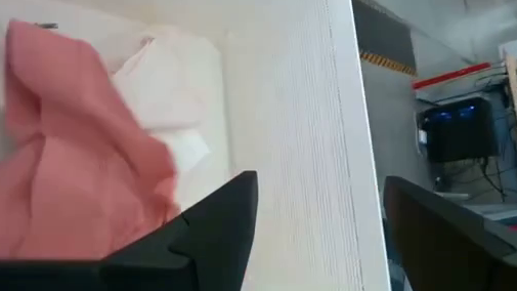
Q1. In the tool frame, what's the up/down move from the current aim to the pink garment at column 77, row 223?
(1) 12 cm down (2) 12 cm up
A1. 1

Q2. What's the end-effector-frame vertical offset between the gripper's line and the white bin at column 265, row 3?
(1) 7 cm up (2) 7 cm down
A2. 1

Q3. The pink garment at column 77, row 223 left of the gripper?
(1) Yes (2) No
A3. 1

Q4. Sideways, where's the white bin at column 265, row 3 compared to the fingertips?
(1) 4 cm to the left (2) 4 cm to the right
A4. 1

